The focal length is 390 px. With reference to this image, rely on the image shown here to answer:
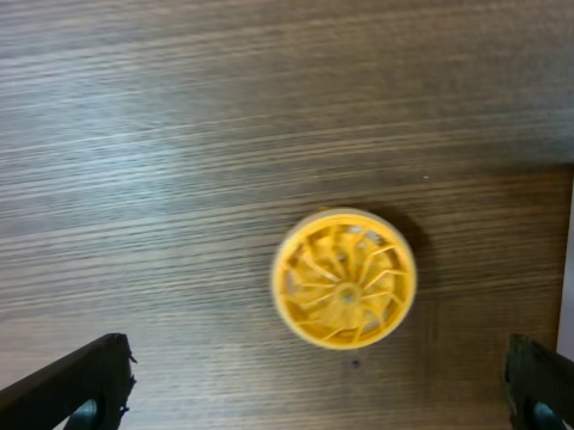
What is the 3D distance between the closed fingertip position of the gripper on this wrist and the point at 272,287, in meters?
0.071

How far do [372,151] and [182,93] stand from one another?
78 mm

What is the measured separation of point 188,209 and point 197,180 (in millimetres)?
13

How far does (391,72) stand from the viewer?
14.7 centimetres

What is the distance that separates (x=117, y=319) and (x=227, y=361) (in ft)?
0.166

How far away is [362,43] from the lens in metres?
0.147

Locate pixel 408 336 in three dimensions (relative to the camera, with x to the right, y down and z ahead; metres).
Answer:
(0.052, 0.052, 0.163)

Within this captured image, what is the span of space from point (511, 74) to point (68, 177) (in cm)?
18.1

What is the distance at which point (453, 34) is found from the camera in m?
0.143

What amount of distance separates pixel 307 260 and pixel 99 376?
0.236 ft

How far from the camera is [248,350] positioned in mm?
170

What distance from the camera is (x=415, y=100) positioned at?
14.8cm

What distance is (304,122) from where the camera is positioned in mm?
153

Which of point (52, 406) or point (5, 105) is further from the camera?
point (5, 105)

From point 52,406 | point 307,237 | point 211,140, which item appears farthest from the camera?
point 211,140

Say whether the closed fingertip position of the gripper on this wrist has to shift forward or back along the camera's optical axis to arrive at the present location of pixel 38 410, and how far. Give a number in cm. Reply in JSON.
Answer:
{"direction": "back", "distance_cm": 2.6}

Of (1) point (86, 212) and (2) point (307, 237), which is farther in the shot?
(1) point (86, 212)

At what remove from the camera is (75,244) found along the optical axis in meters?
0.169

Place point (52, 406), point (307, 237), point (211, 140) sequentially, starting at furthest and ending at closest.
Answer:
1. point (211, 140)
2. point (307, 237)
3. point (52, 406)

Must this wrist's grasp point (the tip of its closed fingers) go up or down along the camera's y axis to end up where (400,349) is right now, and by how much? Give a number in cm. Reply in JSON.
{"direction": "down", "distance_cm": 2.4}

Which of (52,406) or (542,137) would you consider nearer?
(52,406)

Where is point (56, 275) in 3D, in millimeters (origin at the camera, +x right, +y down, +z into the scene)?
(-97, 26, 172)

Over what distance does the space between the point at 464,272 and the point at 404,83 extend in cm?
8.1

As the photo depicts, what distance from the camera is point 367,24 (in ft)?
0.478

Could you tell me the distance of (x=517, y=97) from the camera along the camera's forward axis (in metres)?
0.144

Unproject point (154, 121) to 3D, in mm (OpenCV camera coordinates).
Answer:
(-52, -37, 158)

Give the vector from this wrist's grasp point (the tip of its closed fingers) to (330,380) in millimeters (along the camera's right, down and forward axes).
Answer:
(13, 39, 74)
